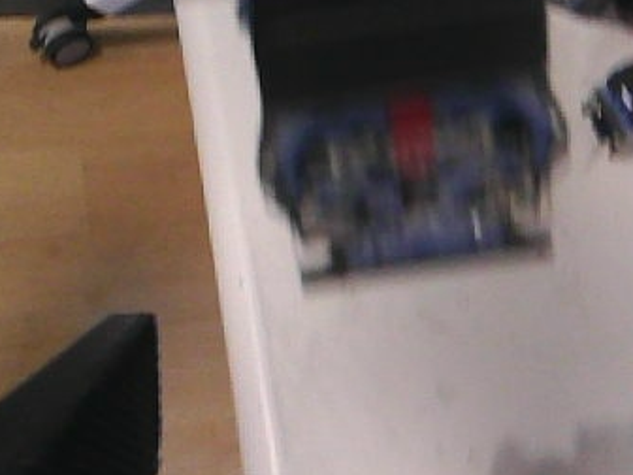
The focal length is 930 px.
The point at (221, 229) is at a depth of 37cm.
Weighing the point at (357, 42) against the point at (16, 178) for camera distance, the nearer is the point at (357, 42).
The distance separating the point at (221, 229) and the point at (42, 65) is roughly 89cm.
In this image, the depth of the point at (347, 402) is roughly 35cm.
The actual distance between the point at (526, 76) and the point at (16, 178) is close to 107cm.
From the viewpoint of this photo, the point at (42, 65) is 118cm away.
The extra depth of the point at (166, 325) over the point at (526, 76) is 98cm.
